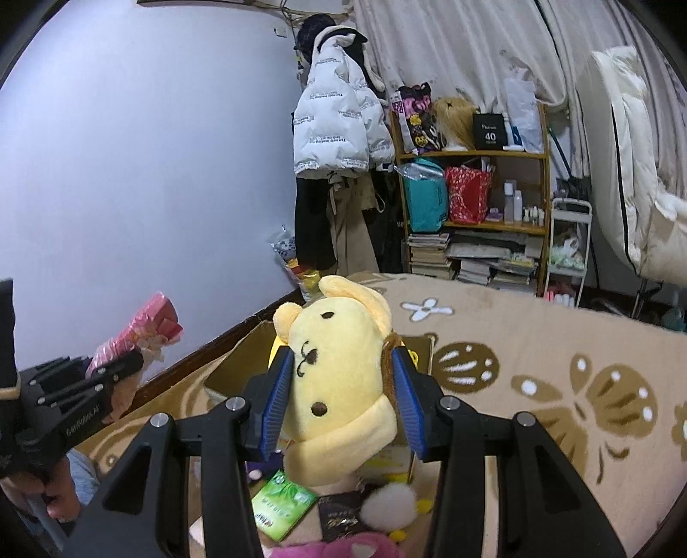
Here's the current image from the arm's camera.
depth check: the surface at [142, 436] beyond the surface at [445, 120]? no
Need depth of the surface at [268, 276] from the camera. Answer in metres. 1.395
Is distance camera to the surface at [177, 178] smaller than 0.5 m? no
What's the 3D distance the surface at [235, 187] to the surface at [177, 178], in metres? 0.296
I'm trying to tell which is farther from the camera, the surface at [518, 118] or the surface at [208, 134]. surface at [208, 134]
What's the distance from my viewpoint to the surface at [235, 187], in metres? 1.150
